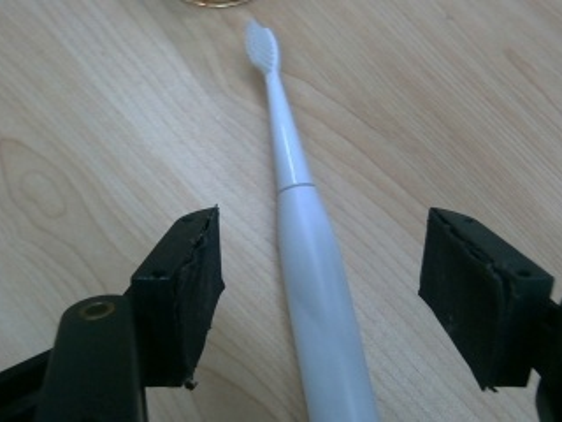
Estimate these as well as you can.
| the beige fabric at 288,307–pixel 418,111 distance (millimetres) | beige fabric not visible |
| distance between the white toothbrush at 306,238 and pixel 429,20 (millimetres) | 145 |
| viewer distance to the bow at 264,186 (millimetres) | not in view |
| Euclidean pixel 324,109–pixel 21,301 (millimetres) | 154 |
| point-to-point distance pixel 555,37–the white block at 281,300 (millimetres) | white block not visible |
